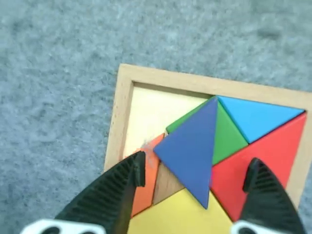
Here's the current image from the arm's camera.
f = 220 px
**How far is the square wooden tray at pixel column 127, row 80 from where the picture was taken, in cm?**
13.4 centimeters

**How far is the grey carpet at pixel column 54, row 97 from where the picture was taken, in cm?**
15.2 centimeters

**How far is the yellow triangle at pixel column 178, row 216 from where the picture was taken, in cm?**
13.8 centimeters

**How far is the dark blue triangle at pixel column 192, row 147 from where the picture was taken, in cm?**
12.4 centimeters

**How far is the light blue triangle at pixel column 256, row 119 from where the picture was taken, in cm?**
12.4 centimeters

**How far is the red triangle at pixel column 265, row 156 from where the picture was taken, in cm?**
12.6 centimeters

